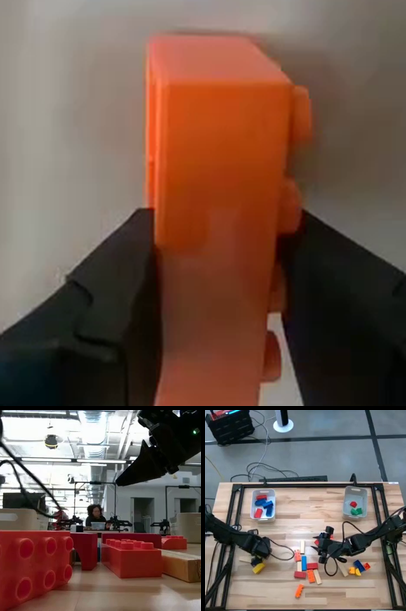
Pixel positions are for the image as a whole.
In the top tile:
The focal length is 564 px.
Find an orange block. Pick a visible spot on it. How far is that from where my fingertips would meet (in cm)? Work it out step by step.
Where the fingertips would meet: pixel (213, 237), depth ≈ 11.0 cm
Orange block: pixel (212, 193), depth ≈ 8.4 cm
Forward = object depth - fingertip depth = 8.4 - 11.0 = -2.6 cm
Right of the fingertips ≈ -0.3 cm
Down from the fingertips ≈ -1.1 cm
Straight-line distance = sqrt(forward^2 + right^2 + down^2) = sqrt((-2.6)^2 + (-0.3)^2 + (-1.1)^2) = 2.8 cm
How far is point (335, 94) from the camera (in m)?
0.110
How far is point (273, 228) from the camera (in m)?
0.085
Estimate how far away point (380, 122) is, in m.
0.110
